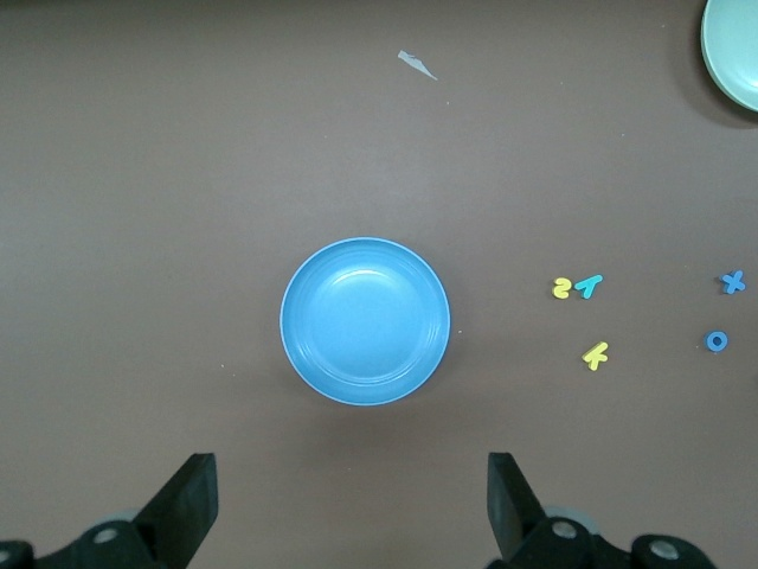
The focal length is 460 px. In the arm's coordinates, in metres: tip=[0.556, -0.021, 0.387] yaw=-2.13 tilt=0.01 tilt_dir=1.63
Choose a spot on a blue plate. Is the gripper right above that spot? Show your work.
Blue plate: at (364, 319)
Going straight down, the gripper lands at: (377, 311)
Offset right in the picture ~ -0.017 m
Offset up in the picture ~ -0.009 m
Picture right, in the arm's axes = (cos(yaw), sin(yaw)) = (cos(-2.13), sin(-2.13)) = (-0.531, -0.848)
Picture up, in the arm's axes = (-sin(yaw), cos(yaw)) = (0.848, -0.531)
Move = offset right * picture right + offset up * picture up = -0.017 * (-0.531, -0.848) + (-0.009) * (0.848, -0.531) = (0.001, 0.019) m
New position = tip + move = (0.556, -0.021) + (0.001, 0.019) = (0.557, -0.002) m
Length of the move = sqrt(0.001**2 + 0.019**2) = 0.019 m
Lined up (within 0.02 m)? 0.019 < 0.02, so yes
